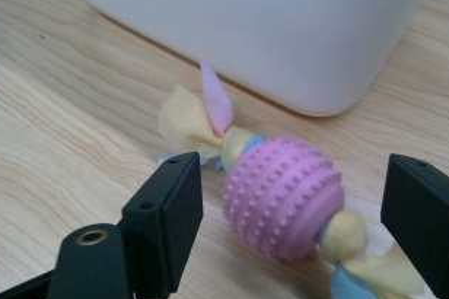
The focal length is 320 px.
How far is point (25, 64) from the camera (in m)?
0.23
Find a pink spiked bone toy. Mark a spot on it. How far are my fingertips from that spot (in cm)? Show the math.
Where the fingertips would meet: pixel (291, 183), depth ~ 11.2 cm
Pink spiked bone toy: pixel (286, 215), depth ~ 12.6 cm
Forward = object depth - fingertip depth = 12.6 - 11.2 = 1.4 cm
Right of the fingertips ~ -0.1 cm
Down from the fingertips ~ 1.3 cm
Total distance = sqrt(forward**2 + right**2 + down**2) = sqrt(1.4**2 + (-0.1)**2 + 1.3**2) = 1.9 cm
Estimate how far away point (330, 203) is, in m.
0.13
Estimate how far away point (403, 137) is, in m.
0.21
